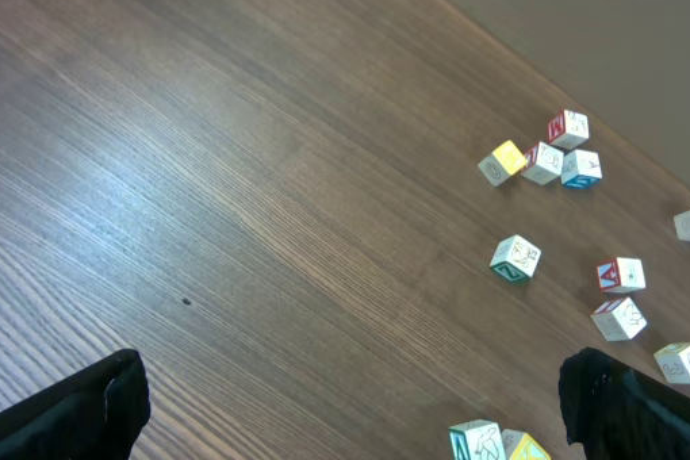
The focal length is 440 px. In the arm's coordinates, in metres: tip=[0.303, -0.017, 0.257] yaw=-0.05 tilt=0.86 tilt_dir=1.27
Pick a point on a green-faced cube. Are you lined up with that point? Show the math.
Green-faced cube: pixel (518, 255)
Where the gripper would land if lowered vertically: (262, 384)
Error right in the image ≈ 0.220 m
Error up in the image ≈ 0.114 m
Image right, in the arm's axes = (cos(yaw), sin(yaw)) = (cos(-0.05), sin(-0.05)) = (0.999, -0.050)
Image up, in the arm's axes = (-sin(yaw), cos(yaw)) = (0.050, 0.999)
Move = error right × image right + error up × image up = 0.220 × (0.999, -0.050) + 0.114 × (0.050, 0.999) = (0.225, 0.103) m
New position = tip + move = (0.303, -0.017) + (0.225, 0.103) = (0.528, 0.086) m
Length of the move = √(0.225² + 0.103²) = 0.247 m
Lined up (within 0.02 m)? 0.247 ≥ 0.02, so no
